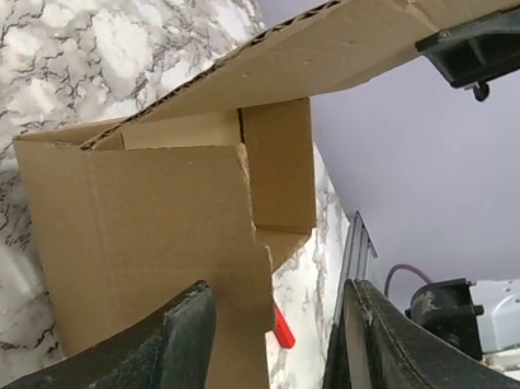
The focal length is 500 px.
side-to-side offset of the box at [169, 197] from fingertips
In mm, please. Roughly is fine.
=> Left: 31 millimeters.
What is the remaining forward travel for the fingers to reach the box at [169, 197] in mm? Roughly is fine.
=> ~17 millimeters.
